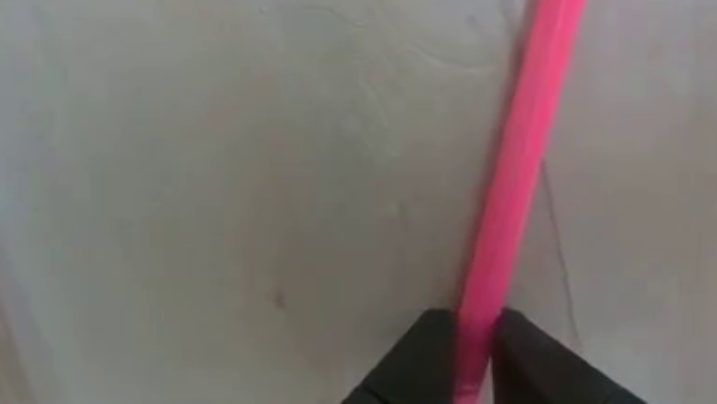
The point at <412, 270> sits 4 inches from the camera.
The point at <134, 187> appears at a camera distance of 4 inches.
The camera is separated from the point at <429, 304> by 4 inches.
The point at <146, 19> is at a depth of 4 inches.
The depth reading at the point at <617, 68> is 4 inches.
